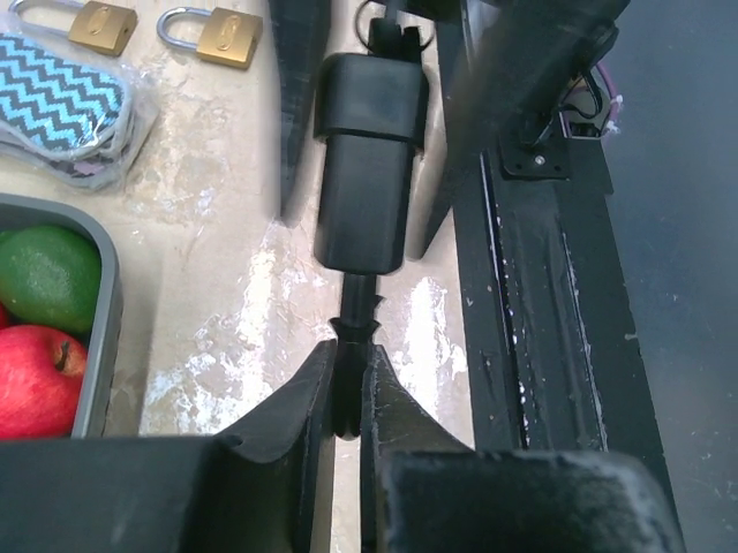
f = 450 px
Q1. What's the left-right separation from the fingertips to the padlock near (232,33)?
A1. 14 cm to the left

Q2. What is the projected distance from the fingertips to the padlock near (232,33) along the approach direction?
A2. ~41 cm

